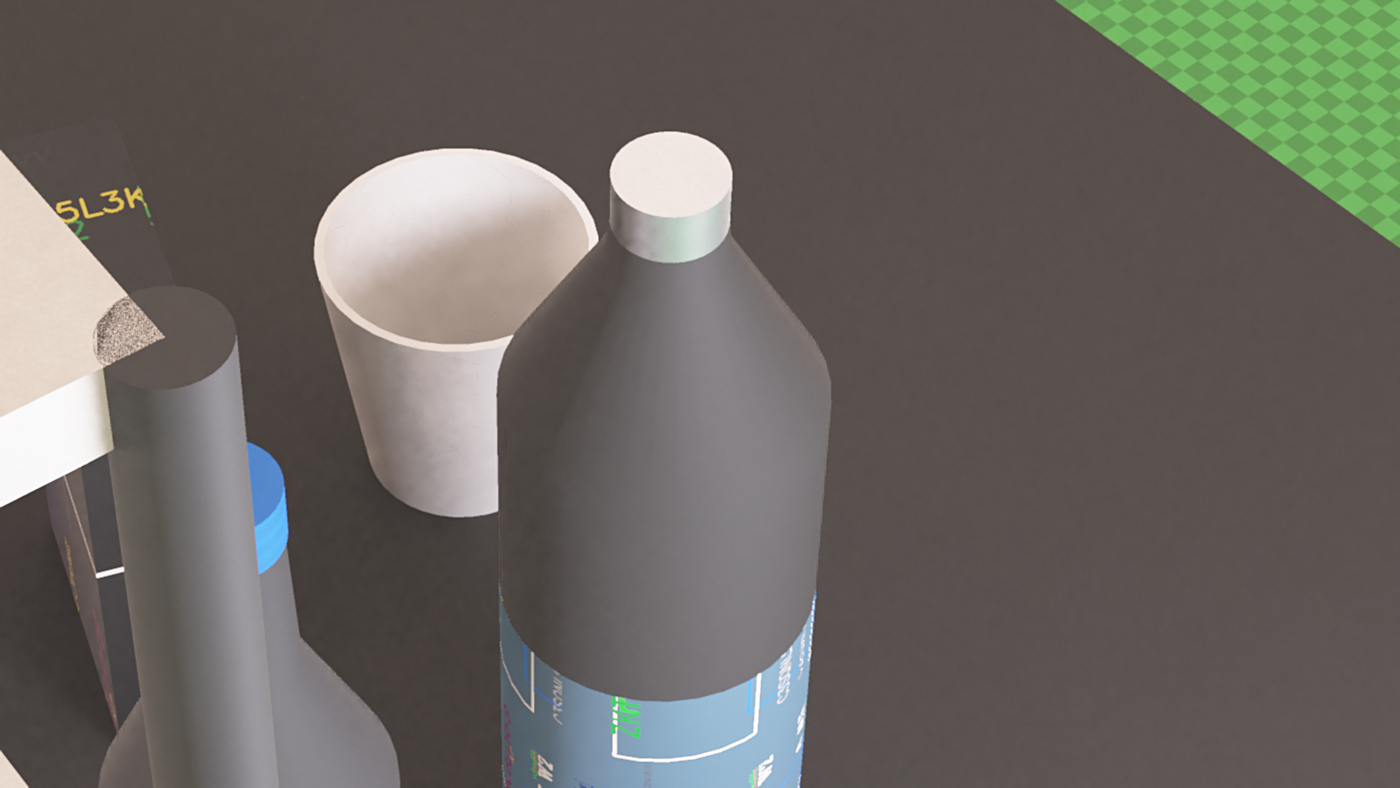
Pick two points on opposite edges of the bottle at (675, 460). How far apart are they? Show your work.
Physical size: about 8.6 cm
Edge pixels: (497, 460), (826, 460)
Size in the image = 826 - 497 = 329 px
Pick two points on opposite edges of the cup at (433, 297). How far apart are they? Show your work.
Physical size: about 11.3 cm
Edge pixels: (372, 465), (488, 151)
Size in the image = sqrt((488 - 372)^2 + (465 - 151)^2) = 335 px
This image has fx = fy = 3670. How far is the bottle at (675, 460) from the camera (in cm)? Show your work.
Distance = focal length * physical size / size in the image = 3670 * 8.6 / 329 = 95.9 cm
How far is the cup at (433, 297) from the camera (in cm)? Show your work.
Distance = focal length * physical size / size in the image = 3670 * 11.3 / 335 = 123.8 cm
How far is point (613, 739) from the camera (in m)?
1.006
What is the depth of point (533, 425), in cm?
94.3
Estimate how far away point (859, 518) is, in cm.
124.0
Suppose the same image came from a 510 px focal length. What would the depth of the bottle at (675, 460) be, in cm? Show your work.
Distance = focal length * physical size / size in the image = 510 * 8.6 / 329 = 13.3 cm
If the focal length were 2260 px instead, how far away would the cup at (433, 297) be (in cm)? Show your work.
Distance = focal length * physical size / size in the image = 2260 * 11.3 / 335 = 76.2 cm
